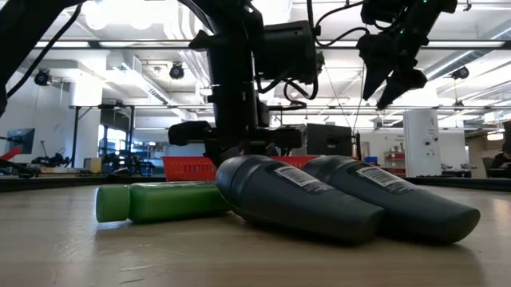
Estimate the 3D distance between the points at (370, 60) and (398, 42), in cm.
6.1
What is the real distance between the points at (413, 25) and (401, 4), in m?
0.054
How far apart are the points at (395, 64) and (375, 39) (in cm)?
9.2
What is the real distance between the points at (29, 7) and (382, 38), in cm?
52.9
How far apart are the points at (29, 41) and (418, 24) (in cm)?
63.5
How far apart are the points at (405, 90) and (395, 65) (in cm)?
5.4
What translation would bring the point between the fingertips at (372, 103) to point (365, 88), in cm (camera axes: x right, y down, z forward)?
-2.4, -2.4, -2.3
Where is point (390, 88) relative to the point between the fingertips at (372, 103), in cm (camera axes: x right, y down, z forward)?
4.3, -3.3, 1.3
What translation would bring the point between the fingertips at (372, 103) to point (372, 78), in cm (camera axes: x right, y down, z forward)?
-1.6, -4.1, -3.5
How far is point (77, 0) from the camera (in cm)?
40.1
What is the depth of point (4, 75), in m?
0.385
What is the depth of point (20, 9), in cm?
35.8
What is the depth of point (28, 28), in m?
0.374
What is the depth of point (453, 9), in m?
0.464
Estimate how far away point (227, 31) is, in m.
0.345
